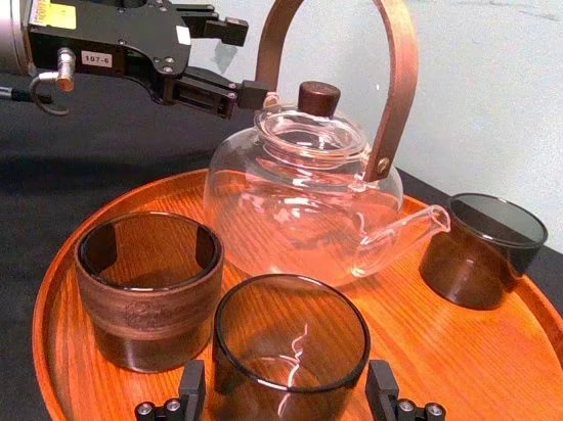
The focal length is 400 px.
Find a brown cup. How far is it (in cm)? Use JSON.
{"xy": [148, 265], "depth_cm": 24.1}
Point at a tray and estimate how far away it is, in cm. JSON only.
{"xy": [506, 368], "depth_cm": 24.3}
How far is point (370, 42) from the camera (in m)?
0.489
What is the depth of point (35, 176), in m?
0.365
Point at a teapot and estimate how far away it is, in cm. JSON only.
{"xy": [303, 198], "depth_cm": 24.1}
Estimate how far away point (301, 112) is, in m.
0.261
